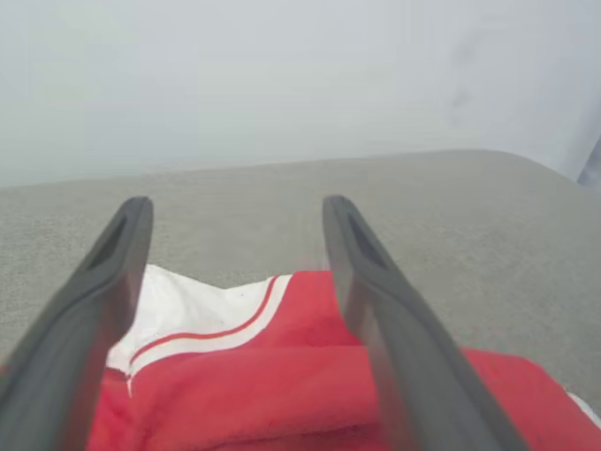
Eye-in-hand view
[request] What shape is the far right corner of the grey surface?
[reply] Rounded
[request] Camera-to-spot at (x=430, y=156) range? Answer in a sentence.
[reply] From the viewpoint of this photo, the spot at (x=430, y=156) is 578mm away.
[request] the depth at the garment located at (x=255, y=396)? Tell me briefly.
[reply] The depth of the garment located at (x=255, y=396) is 191mm.
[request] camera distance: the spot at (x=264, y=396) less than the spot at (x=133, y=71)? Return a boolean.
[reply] true
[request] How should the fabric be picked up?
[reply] Pinch a raised fold gently between the fingers and lift slowly so it doesn't snag or slip.
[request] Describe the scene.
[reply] A piece of red and white fabric, probably a garment, lies on a grey surface with a pale wall behind it. Two blurry dark grey gripper fingers reach in from the bottom of the view, on either side of the middle.
